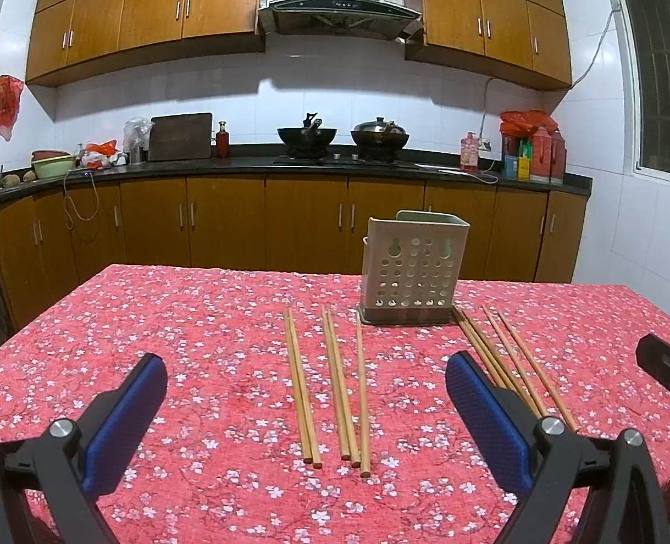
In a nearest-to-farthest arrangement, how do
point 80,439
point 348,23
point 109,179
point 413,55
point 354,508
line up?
point 80,439 < point 354,508 < point 109,179 < point 348,23 < point 413,55

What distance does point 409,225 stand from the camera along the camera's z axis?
1.325 feet

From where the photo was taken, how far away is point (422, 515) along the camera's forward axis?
18.9 centimetres

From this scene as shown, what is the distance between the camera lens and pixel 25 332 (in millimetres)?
316

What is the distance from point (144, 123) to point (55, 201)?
77.2 cm

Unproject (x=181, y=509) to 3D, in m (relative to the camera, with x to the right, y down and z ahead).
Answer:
(-0.102, 0.167, 0.173)

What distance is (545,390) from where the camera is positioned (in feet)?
1.037

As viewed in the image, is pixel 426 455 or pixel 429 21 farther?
pixel 429 21

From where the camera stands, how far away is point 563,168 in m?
1.811

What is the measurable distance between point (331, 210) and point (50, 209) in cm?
146.2

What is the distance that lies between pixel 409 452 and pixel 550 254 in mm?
1978

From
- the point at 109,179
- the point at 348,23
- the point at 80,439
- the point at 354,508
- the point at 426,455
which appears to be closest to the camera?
the point at 80,439

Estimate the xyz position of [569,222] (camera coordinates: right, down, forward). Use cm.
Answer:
(145.5, -29.0, 170.0)

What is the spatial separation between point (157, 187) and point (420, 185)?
1.268 m

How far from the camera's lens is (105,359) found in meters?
0.313

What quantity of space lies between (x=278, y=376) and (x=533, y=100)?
264.7 cm

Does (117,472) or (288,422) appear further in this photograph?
(288,422)

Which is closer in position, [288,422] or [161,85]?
[288,422]

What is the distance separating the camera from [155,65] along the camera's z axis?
167.4 centimetres

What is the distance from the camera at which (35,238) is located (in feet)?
3.741

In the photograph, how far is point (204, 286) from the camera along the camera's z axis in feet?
1.727

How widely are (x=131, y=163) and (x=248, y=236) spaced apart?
3.434 ft

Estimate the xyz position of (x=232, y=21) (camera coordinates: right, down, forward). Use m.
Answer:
(-0.509, -1.311, 1.346)
